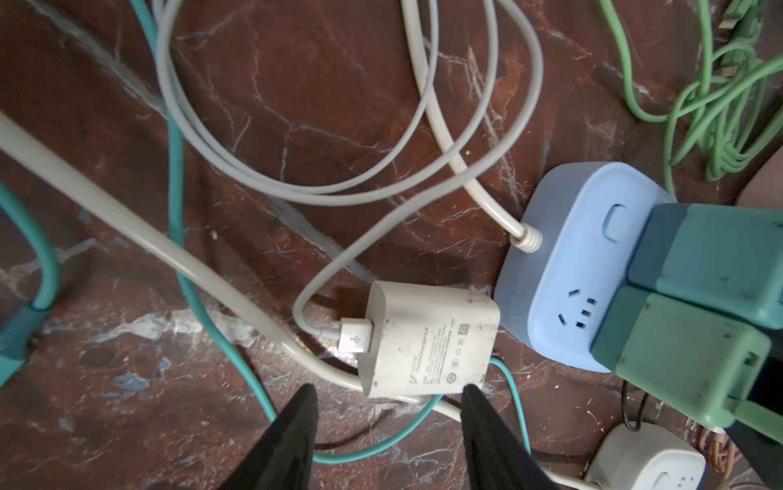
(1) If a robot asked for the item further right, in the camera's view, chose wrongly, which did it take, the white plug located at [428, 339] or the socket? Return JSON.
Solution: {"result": "the white plug"}
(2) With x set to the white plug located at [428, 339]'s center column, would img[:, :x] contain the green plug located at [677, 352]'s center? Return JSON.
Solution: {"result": "no"}
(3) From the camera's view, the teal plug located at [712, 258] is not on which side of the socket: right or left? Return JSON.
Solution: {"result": "left"}
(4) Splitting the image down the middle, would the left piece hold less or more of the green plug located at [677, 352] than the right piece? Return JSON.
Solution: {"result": "less"}
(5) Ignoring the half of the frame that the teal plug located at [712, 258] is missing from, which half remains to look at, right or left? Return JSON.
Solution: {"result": "right"}
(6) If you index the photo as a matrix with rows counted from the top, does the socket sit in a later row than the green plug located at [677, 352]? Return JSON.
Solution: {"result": "no"}
